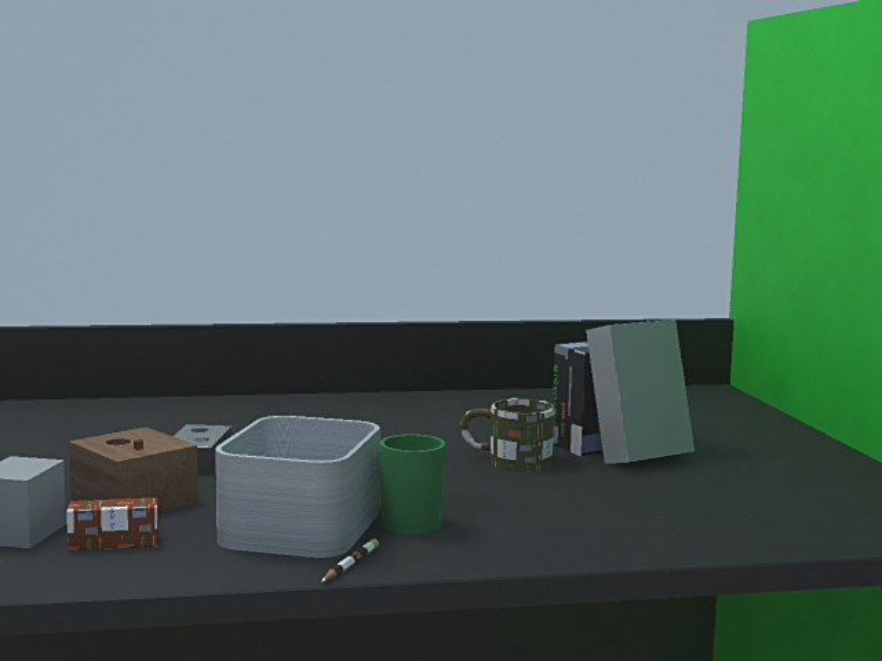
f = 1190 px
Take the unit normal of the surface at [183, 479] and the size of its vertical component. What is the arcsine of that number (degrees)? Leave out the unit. 0
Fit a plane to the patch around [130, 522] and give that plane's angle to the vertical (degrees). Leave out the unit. 0
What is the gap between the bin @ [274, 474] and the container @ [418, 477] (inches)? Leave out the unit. 0.3
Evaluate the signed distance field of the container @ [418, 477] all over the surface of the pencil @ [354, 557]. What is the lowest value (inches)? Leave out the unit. 1.9
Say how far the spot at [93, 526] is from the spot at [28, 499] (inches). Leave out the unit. 2.6
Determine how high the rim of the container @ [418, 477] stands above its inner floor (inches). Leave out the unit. 3.3
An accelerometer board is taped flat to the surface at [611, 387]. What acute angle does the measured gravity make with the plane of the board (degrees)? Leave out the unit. 1
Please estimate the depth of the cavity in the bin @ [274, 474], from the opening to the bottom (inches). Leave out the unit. 3.6
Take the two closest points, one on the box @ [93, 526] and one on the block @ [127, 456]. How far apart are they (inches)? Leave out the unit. 2.1
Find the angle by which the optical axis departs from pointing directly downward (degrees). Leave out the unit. 80
